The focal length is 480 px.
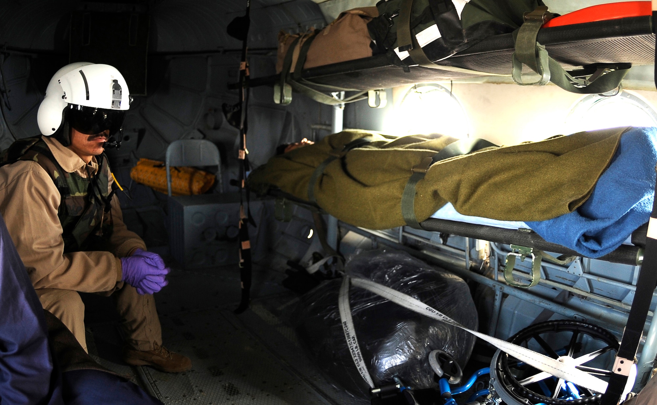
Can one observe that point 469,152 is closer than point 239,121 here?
Yes

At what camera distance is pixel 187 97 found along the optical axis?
19.5 ft

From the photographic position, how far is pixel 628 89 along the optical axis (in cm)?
241

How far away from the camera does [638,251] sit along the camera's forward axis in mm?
1650

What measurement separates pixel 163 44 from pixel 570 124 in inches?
190

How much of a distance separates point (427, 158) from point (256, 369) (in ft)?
5.45

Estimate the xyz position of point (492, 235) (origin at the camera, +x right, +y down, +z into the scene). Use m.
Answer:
(0.70, 0.14, 2.04)

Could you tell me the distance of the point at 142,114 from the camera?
5.88 meters

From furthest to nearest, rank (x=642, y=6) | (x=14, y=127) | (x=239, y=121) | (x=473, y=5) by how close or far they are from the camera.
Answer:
(x=14, y=127) → (x=239, y=121) → (x=473, y=5) → (x=642, y=6)

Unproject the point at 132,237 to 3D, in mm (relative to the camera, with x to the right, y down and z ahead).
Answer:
(-1203, 214, 2941)

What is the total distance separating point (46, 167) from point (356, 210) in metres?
1.56

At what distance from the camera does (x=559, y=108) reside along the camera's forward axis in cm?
266

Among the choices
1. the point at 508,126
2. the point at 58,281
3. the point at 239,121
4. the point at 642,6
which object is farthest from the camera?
the point at 239,121

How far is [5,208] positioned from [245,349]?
5.47ft

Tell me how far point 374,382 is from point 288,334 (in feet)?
3.34

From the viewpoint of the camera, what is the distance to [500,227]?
2016mm

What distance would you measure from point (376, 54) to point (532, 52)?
1.00 meters

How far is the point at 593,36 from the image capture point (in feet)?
5.01

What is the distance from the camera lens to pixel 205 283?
14.0ft

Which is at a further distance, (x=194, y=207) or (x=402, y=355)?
(x=194, y=207)

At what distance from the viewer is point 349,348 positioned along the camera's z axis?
8.65ft

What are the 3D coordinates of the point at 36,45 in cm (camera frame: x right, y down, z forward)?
(-320, -172, 525)

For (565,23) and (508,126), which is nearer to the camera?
(565,23)
